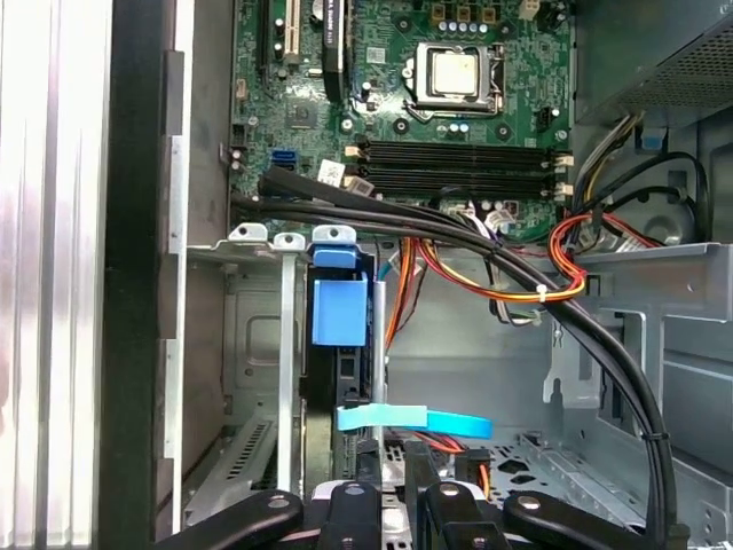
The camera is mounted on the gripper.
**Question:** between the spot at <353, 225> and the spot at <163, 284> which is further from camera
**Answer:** spot at <353, 225>

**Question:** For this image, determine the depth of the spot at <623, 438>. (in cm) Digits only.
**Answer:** 26.4

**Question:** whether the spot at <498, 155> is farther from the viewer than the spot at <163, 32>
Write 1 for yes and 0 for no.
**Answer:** 1

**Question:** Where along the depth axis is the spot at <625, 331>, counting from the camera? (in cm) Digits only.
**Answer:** 33.6

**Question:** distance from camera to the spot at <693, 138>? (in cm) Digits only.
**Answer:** 34.8

